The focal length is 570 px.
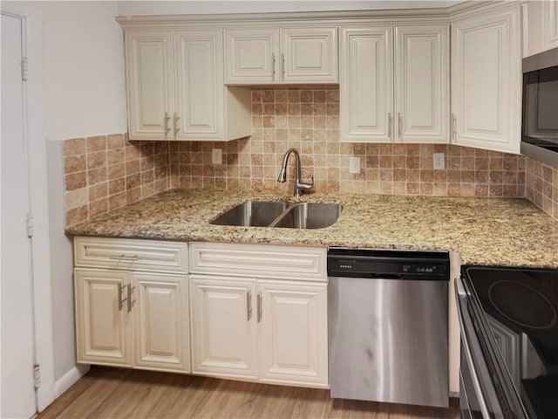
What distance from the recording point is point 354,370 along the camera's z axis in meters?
2.66

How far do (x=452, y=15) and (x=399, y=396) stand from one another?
195 cm

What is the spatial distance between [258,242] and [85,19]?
59.2 inches

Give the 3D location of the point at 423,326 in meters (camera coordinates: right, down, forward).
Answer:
(0.65, 0.53, 2.56)

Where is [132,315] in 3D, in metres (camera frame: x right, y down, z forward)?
(-0.75, 0.54, 2.92)

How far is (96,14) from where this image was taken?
10.2ft

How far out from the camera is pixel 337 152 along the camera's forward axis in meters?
3.64

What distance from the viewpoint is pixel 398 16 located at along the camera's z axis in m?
3.07

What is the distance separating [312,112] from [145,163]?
1.11 meters

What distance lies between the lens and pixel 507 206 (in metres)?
3.20

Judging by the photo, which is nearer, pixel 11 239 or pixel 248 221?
pixel 11 239

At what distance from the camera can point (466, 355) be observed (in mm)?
1784

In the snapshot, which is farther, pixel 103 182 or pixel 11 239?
pixel 103 182

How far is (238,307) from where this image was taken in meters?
2.79

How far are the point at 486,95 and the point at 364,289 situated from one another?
3.75 feet

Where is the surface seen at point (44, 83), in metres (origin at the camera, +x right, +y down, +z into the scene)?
(-1.10, -0.59, 2.67)

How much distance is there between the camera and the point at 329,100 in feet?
11.8

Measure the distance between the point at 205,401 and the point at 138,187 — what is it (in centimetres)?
140

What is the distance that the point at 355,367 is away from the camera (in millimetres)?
2658

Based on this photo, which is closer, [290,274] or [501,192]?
[290,274]

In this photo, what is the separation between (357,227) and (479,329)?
3.88 ft
